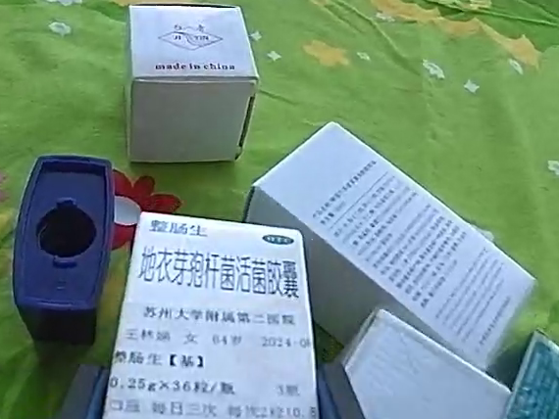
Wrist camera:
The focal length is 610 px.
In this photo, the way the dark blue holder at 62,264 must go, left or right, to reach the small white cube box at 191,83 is right.
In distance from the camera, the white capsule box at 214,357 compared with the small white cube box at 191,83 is closer.
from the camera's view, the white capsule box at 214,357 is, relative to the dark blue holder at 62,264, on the right.
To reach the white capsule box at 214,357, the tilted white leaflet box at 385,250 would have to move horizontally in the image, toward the left.
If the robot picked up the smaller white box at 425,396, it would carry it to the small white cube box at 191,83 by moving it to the left in the frame.
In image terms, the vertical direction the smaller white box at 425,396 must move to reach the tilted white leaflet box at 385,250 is up.
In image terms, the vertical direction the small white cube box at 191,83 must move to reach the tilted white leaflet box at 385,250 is down.
